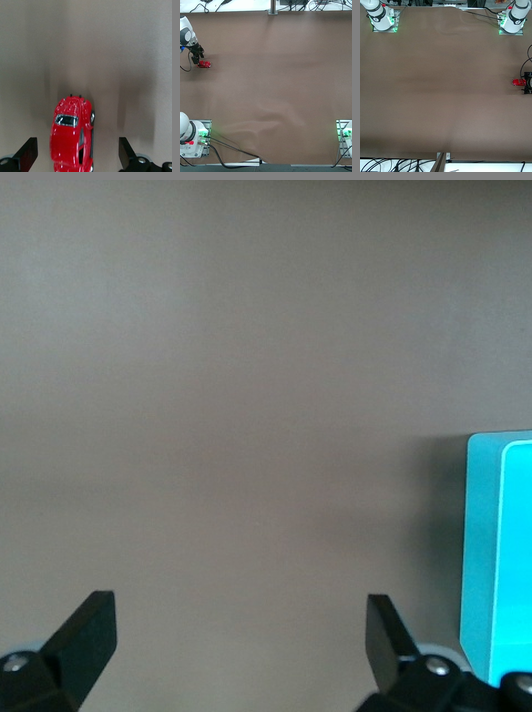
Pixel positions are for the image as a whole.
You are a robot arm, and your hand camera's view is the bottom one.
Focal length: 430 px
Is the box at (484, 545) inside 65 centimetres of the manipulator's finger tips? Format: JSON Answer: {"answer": true}
